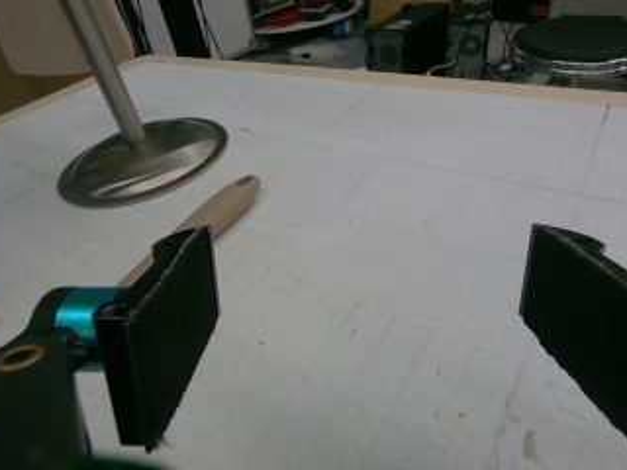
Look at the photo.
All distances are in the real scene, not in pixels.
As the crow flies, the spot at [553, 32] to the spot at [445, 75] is 24.8 inches.
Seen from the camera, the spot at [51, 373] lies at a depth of 2.2 inches.
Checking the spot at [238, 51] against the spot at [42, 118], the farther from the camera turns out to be the spot at [238, 51].
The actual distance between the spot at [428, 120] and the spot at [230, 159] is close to 6.6 inches.
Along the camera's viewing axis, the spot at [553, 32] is 41.8 inches out.
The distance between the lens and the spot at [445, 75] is 65.9 inches.
